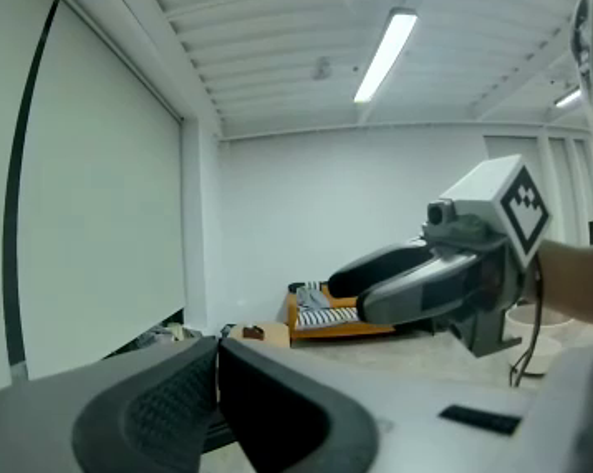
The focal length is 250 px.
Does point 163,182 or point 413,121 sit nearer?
point 163,182

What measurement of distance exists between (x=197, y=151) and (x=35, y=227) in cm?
190.9

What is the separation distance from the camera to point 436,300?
181 mm

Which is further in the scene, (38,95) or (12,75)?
(38,95)

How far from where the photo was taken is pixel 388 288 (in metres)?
0.18

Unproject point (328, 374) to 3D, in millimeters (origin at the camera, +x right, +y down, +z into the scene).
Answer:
(11, 41, 73)

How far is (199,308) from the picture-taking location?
2.33 meters

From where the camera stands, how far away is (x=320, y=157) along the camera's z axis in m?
3.53

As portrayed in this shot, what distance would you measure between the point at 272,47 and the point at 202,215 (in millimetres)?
1749

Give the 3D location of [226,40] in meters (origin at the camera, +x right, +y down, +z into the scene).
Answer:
(-0.489, -1.667, 1.703)

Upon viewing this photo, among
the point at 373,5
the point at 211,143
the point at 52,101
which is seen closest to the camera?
the point at 52,101

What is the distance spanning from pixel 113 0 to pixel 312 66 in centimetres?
194.0

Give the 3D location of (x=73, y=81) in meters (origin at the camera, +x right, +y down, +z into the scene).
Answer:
(-1.069, -0.800, 0.783)

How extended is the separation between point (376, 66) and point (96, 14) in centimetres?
204.7

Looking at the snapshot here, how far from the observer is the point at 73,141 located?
0.83m

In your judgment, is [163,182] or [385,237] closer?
[163,182]

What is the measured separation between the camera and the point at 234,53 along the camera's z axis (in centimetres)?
189.0

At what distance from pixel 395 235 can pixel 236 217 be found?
2234 millimetres

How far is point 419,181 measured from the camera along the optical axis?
3.69 metres

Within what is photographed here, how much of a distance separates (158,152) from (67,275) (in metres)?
1.35

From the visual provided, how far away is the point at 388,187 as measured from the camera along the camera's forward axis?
3.63 meters

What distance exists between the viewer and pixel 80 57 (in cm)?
80.0

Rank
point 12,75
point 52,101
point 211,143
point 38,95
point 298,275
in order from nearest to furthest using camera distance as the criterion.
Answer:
point 12,75
point 38,95
point 52,101
point 211,143
point 298,275
